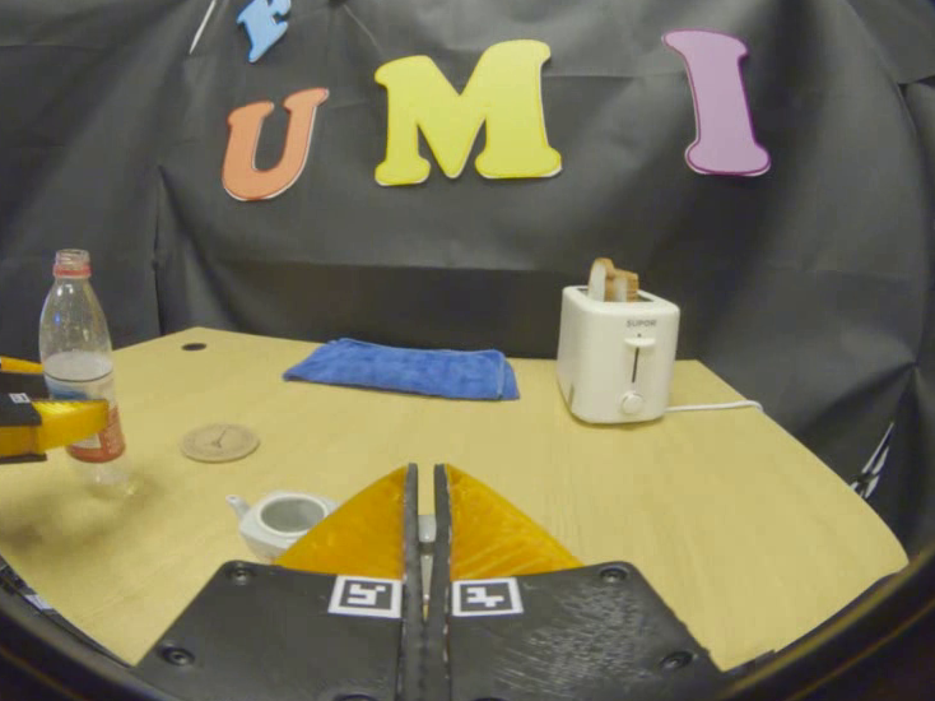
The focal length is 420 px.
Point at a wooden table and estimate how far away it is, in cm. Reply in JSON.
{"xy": [736, 497], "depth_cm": 27.2}
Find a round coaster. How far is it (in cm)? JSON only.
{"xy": [219, 442], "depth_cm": 41.5}
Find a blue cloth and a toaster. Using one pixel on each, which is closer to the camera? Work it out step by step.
Blue cloth: pixel (404, 370), depth ≈ 66.0 cm
Toaster: pixel (618, 354), depth ≈ 44.3 cm
Comparison: 44.3 < 66.0
Closer: toaster
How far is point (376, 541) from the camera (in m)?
0.093
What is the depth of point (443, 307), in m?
0.802
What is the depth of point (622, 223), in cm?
62.0
